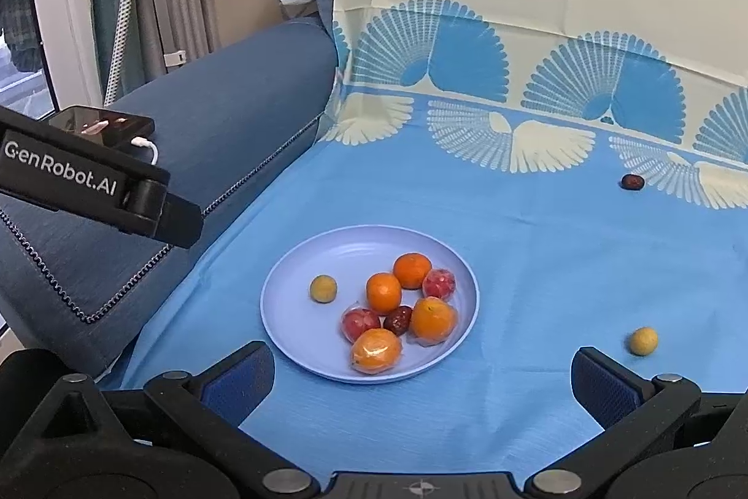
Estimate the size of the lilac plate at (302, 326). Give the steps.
Physical size ≈ 19.5 cm
Opposite edges: (261, 304), (477, 304)
Apparent size = 477 - 261 = 216 px
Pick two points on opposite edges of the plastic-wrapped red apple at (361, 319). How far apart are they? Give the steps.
Physical size ≈ 3.2 cm
Opposite edges: (342, 331), (374, 312)
Apparent size = √((374 - 342)² + (331 - 312)²) = 37 px
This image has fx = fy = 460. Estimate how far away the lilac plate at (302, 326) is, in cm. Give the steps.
Depth = focal length · physical size / apparent size = 460 · 19.5 / 216 = 41.5 cm
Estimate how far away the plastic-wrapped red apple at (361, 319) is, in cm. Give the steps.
Depth = focal length · physical size / apparent size = 460 · 3.2 / 37 = 39.8 cm
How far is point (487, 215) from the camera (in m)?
0.549
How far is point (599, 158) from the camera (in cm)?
65.0
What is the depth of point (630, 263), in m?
0.475
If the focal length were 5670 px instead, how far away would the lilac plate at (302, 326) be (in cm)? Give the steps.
Depth = focal length · physical size / apparent size = 5670 · 19.5 / 216 = 511.9 cm
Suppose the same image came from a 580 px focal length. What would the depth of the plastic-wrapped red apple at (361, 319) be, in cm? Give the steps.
Depth = focal length · physical size / apparent size = 580 · 3.2 / 37 = 50.2 cm
